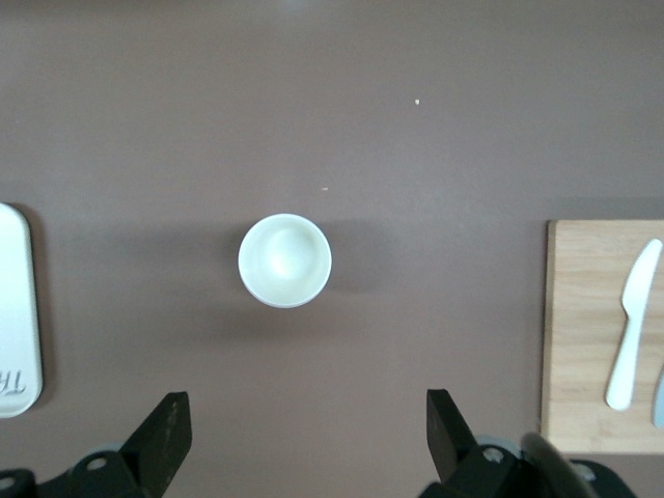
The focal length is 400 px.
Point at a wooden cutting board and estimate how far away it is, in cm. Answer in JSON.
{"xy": [586, 343], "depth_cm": 39.9}
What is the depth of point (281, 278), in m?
0.395
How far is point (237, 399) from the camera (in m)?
0.419
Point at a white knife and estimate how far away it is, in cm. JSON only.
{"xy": [632, 325], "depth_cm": 39.6}
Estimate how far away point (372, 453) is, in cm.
42.0
